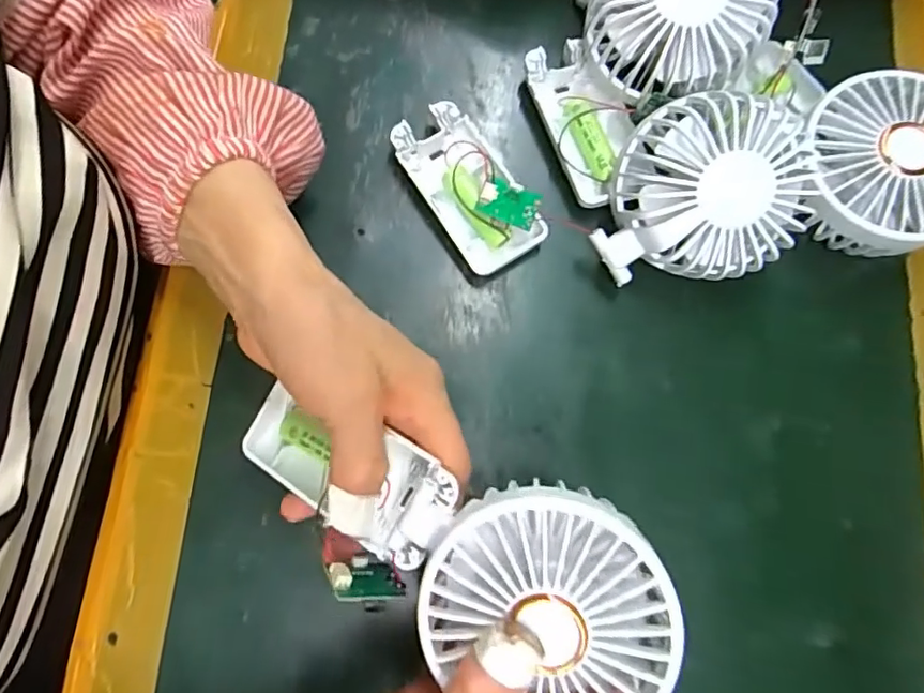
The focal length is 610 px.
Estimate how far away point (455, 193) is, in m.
0.301
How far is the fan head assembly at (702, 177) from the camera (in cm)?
28.9
